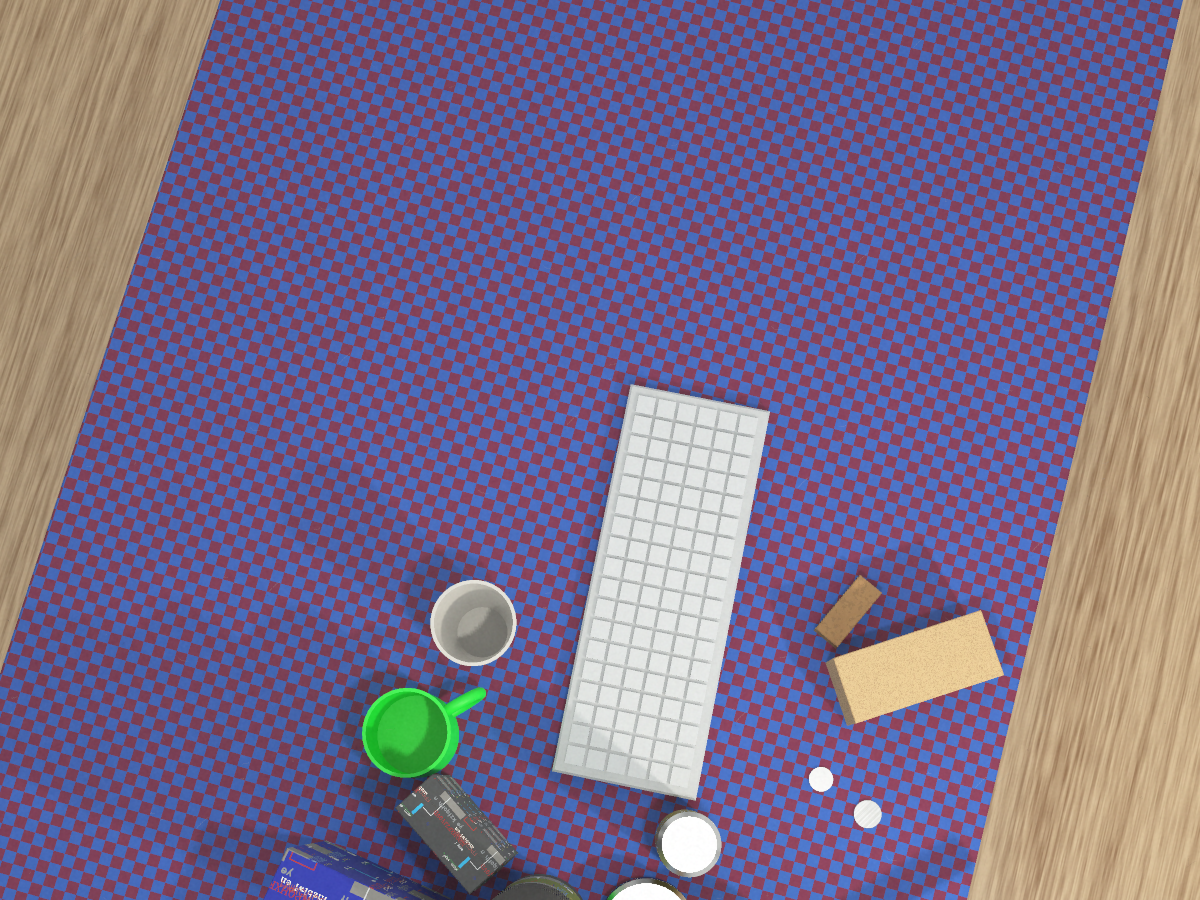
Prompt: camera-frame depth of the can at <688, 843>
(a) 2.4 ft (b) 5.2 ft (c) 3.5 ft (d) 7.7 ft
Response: (b)

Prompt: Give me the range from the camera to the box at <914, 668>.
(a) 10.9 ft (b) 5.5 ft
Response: (b)

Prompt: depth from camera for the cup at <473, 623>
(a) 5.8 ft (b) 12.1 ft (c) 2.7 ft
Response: (a)

